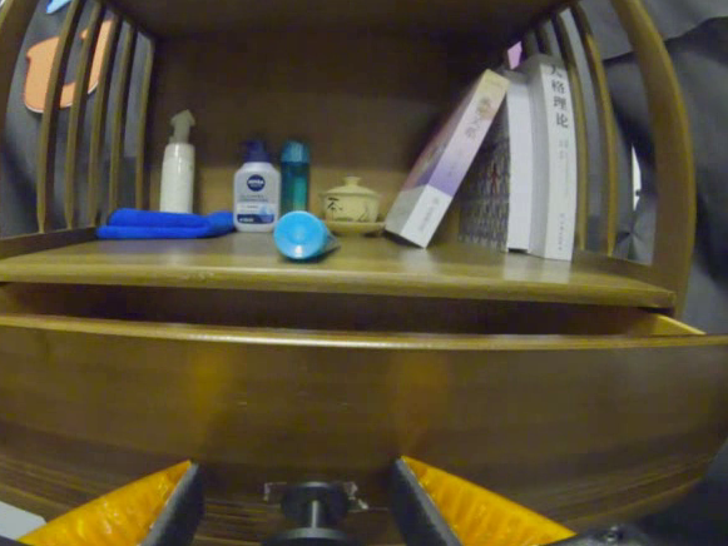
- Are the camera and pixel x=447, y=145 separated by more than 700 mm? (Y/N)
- N
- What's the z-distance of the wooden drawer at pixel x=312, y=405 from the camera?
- 12.9 cm
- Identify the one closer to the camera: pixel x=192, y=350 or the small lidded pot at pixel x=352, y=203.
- Pixel x=192, y=350
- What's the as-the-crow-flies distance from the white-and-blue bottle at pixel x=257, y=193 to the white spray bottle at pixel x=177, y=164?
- 12.2 cm
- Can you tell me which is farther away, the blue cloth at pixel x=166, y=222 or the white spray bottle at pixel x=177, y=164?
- The white spray bottle
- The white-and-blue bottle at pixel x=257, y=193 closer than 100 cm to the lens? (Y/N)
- Y
